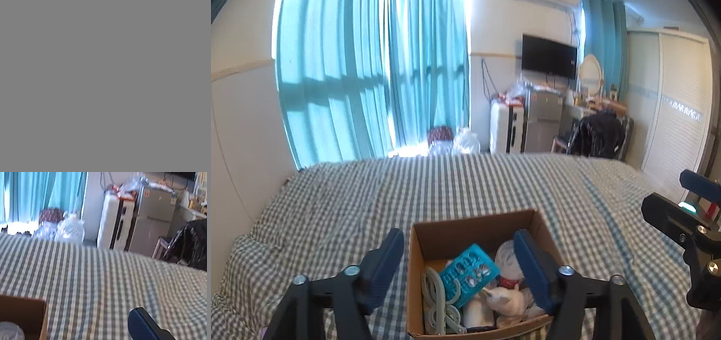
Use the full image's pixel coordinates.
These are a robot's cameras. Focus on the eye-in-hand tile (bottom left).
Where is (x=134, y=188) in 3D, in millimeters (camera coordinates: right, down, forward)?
(348, -680, 1906)

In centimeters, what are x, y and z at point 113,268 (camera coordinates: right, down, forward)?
(3.0, 3.7, 58.5)

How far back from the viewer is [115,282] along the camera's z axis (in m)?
0.539

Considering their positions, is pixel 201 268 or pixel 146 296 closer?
pixel 146 296

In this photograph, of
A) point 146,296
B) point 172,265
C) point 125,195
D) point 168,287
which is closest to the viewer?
point 146,296

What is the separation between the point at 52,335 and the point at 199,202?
2233 mm

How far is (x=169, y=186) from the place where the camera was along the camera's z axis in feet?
6.973

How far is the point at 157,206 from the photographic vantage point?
187.3 centimetres

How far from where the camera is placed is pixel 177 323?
460 mm

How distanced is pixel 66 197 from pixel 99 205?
42.1 centimetres

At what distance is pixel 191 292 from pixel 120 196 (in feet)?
4.515

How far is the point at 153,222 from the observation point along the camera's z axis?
1.952 m

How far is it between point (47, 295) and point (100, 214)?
1888 mm

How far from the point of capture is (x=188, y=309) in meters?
0.519

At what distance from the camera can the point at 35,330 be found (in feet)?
1.168

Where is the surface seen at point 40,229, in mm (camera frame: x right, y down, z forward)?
(-669, -291, 2014)

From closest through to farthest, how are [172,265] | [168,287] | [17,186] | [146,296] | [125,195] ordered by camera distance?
[146,296], [168,287], [172,265], [125,195], [17,186]

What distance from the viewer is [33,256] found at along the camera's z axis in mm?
559

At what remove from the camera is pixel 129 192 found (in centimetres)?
193.0

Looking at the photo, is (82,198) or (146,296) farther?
(82,198)

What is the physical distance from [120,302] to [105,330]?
3.69 inches

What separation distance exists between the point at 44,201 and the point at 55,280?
1.995 m

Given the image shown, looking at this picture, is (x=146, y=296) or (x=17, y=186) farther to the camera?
(x=17, y=186)
